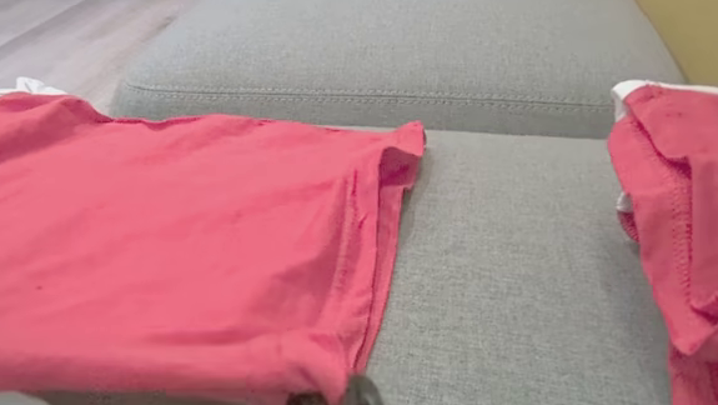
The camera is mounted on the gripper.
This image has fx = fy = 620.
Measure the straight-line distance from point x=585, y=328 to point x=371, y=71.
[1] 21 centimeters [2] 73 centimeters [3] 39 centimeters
3
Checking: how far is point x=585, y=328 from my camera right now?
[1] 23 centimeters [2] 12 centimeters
1
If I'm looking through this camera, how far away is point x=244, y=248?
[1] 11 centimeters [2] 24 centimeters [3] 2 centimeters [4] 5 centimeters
2
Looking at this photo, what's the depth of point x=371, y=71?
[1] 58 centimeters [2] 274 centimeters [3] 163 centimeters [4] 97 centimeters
1
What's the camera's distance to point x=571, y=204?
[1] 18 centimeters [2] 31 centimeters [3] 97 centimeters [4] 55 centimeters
2
